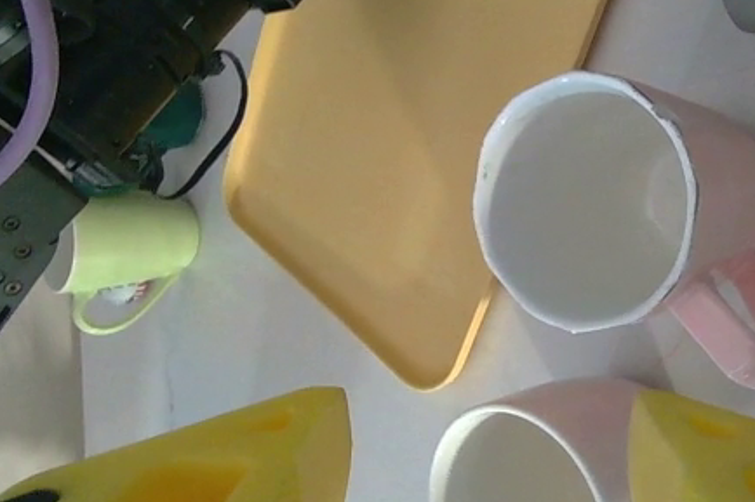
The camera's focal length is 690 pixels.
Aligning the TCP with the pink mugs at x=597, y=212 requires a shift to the right.
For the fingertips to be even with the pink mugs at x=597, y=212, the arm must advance 18 cm.
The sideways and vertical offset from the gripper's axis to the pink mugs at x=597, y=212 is 5 cm right and 7 cm down.
